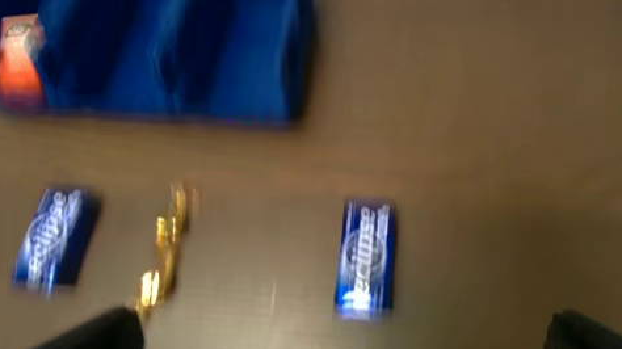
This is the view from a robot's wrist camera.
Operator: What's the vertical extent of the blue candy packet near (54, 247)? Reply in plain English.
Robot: Its top is 0.025m up.
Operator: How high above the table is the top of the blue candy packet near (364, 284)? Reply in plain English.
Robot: Its top is 0.026m up.
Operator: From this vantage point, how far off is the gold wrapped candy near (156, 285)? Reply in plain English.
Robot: Somewhere near 0.326m.
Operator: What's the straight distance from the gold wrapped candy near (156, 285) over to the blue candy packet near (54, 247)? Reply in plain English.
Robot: It's about 0.080m.
